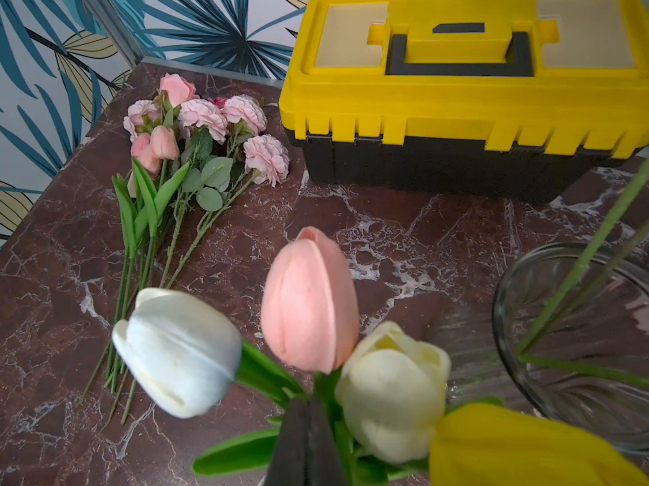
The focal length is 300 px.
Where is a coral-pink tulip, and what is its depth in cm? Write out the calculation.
Position in the image: (311, 302)
Endpoints: (262, 299), (357, 299)
Size in the image = 357 - 262 = 95 px
Physical size: about 3.2 cm
Distance = focal length * physical size / size in the image = 300 * 3.2 / 95 = 10.1 cm
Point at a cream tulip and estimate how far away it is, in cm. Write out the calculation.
Position in the image: (391, 390)
Endpoints: (369, 454), (412, 338)
Size in the image = sqrt((412 - 369)^2 + (454 - 338)^2) = 124 px
Physical size: about 3.7 cm
Distance = focal length * physical size / size in the image = 300 * 3.7 / 124 = 9.0 cm
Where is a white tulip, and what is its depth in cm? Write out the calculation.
Position in the image: (178, 347)
Endpoints: (130, 316), (228, 387)
Size in the image = sqrt((228 - 130)^2 + (387 - 316)^2) = 121 px
Physical size: about 3.9 cm
Distance = focal length * physical size / size in the image = 300 * 3.9 / 121 = 9.7 cm
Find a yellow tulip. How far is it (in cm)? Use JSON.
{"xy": [531, 464], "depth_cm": 6.5}
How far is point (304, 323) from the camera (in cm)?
9.6
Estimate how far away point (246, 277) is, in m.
0.436
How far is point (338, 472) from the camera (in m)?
0.065
